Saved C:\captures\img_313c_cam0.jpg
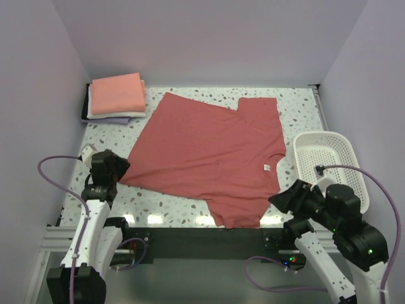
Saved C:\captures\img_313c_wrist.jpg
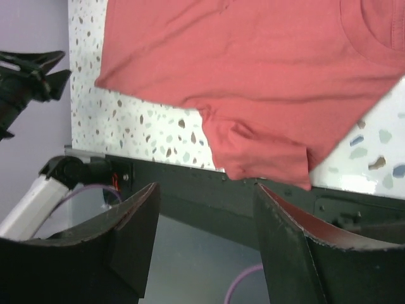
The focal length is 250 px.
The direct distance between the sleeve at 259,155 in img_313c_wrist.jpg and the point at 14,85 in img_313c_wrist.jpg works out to 47.8 centimeters.
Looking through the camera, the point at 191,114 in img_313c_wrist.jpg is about 45.7 centimeters away.
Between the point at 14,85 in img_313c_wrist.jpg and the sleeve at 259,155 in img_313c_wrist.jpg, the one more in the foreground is the sleeve at 259,155 in img_313c_wrist.jpg.
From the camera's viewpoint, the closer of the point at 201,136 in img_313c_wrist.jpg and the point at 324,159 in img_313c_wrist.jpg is the point at 324,159 in img_313c_wrist.jpg.
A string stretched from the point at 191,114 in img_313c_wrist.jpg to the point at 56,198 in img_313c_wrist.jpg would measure 34.0 centimeters.
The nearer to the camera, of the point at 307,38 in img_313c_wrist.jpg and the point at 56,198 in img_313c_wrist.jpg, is the point at 307,38 in img_313c_wrist.jpg.
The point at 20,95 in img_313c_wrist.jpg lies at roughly 47.7 centimeters from the camera.
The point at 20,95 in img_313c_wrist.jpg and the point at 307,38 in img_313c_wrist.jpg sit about 51.7 centimeters from each other.
